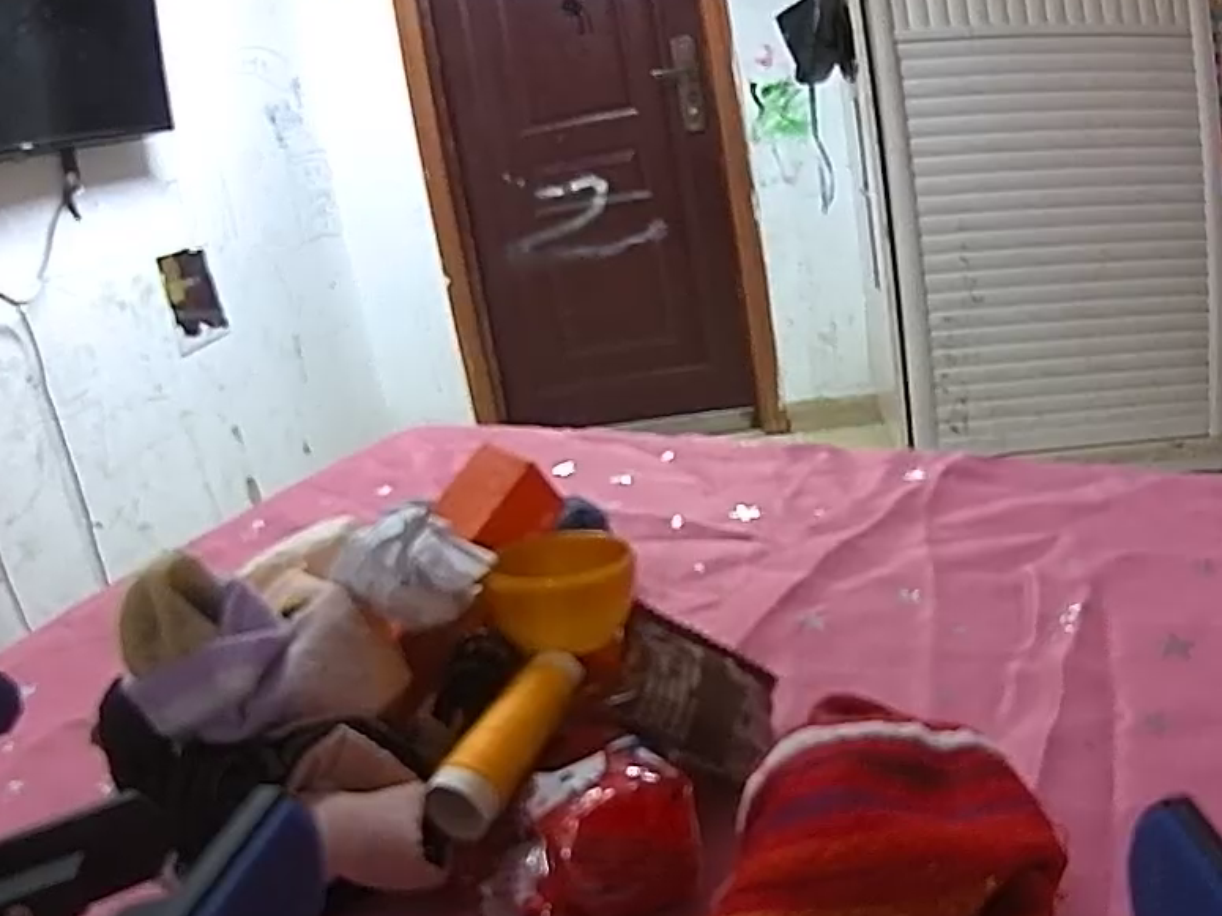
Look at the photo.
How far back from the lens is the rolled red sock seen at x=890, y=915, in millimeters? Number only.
147

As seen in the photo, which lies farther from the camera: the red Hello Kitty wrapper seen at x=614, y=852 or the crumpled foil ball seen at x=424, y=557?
crumpled foil ball

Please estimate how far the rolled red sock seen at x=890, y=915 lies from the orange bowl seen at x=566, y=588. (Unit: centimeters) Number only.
12.3

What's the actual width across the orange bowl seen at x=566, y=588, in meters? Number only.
0.039

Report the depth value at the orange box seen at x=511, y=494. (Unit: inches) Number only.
10.6

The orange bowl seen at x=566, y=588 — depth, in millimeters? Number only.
239

